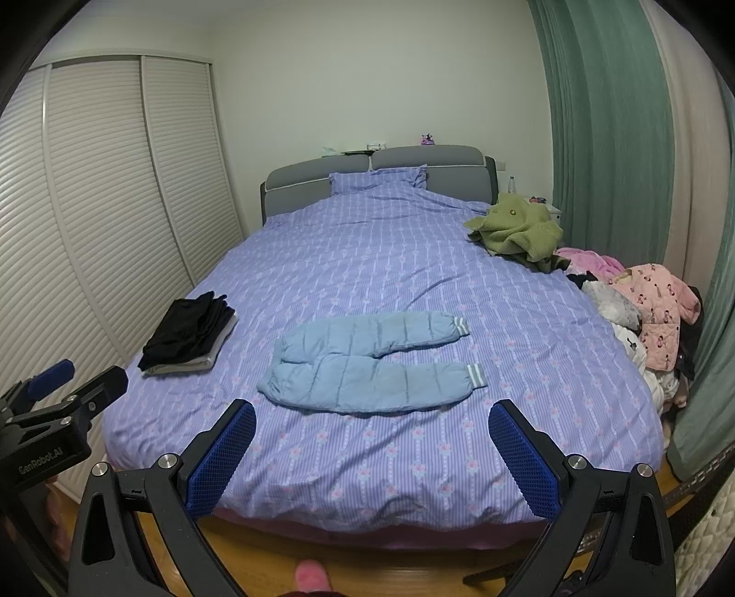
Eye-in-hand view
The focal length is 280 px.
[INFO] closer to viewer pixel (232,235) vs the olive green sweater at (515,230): the olive green sweater at (515,230)
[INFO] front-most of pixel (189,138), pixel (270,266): pixel (270,266)
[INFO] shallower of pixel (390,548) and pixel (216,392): pixel (390,548)
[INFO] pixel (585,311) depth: 0.723 m
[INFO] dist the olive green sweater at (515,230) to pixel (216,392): 1.189 m
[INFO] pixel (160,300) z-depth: 1.532 m
